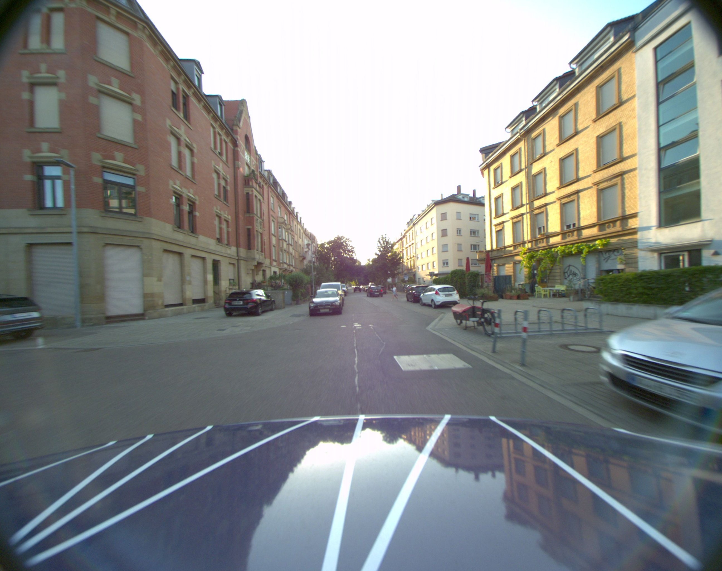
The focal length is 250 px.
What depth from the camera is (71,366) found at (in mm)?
6149

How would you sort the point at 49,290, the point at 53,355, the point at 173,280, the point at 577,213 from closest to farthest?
the point at 53,355, the point at 49,290, the point at 173,280, the point at 577,213

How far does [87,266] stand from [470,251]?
48606 millimetres

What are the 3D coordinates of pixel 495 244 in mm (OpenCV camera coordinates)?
(15139, -4975, 28906)

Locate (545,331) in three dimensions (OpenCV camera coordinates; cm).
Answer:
(575, 134, 795)

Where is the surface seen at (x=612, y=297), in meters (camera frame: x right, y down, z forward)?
(9.55, 0.36, 9.68)

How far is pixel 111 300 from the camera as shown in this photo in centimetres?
1218

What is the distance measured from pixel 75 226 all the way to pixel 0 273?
12.6ft

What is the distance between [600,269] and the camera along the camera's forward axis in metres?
17.1

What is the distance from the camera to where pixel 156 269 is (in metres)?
13.5

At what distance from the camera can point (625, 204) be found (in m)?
15.3

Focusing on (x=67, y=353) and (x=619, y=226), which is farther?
(x=619, y=226)

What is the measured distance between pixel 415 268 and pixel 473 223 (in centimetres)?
1901

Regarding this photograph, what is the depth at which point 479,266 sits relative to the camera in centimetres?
4814

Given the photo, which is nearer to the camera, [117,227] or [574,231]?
[117,227]

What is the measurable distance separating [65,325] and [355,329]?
43.1ft

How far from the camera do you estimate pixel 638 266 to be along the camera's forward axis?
14633 millimetres

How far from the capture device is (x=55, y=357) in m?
7.42

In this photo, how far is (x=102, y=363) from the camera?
6213 millimetres

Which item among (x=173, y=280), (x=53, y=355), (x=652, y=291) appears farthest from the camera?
(x=173, y=280)

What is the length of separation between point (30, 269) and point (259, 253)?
51.0ft

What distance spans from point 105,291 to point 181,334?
568 cm

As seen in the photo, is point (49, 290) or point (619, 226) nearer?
point (49, 290)
